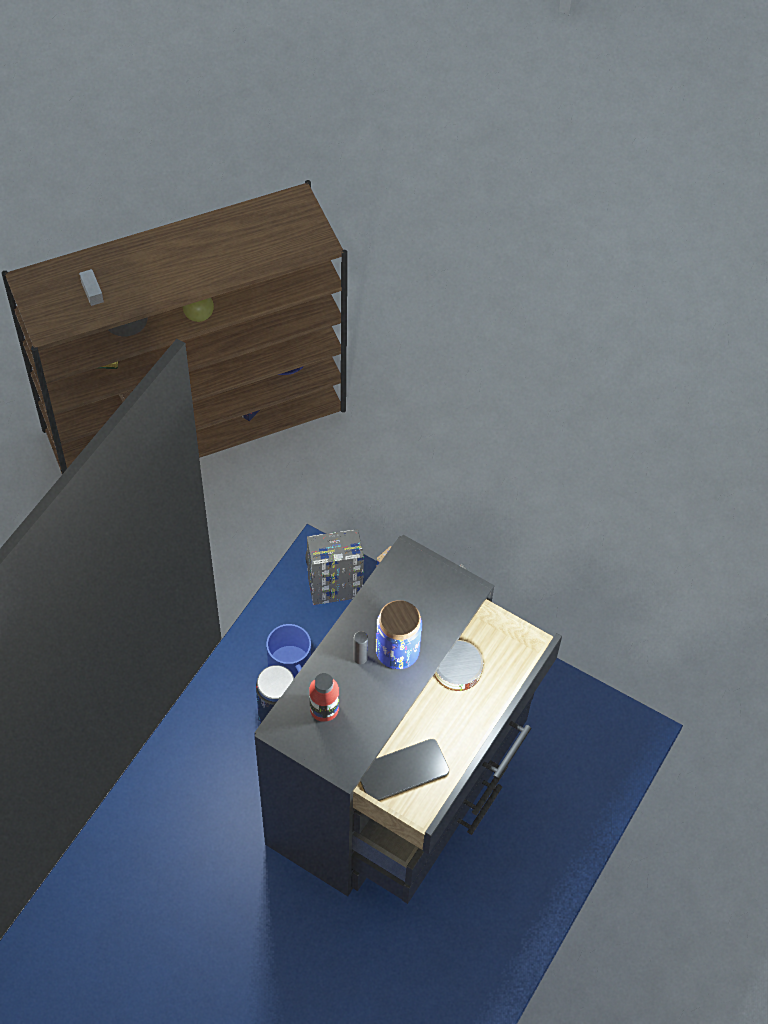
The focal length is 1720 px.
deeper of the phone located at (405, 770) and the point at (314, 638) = The point at (314, 638).
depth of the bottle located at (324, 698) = 2.75 meters.
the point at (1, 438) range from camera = 4.68 meters.
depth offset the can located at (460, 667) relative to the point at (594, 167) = -2.30 meters.
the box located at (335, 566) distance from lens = 3.37 meters.
